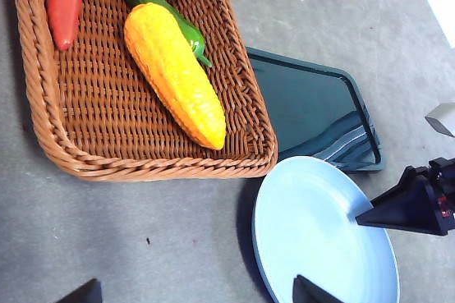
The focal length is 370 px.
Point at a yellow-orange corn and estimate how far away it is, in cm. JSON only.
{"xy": [175, 70], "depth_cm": 31.0}
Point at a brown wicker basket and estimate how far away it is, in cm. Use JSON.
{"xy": [167, 167], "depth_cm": 26.0}
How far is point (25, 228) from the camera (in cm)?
25.7
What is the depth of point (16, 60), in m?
0.299
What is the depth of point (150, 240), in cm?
30.3
